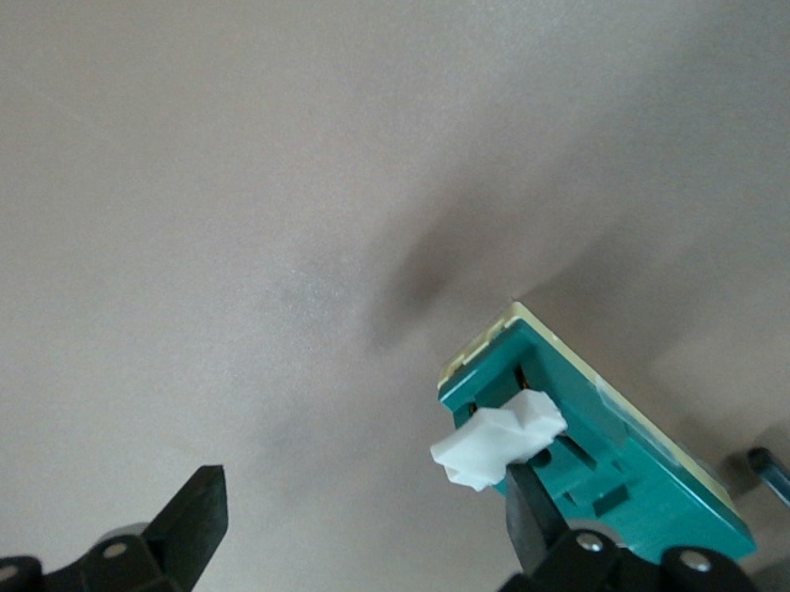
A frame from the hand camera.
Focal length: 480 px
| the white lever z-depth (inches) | 6 |
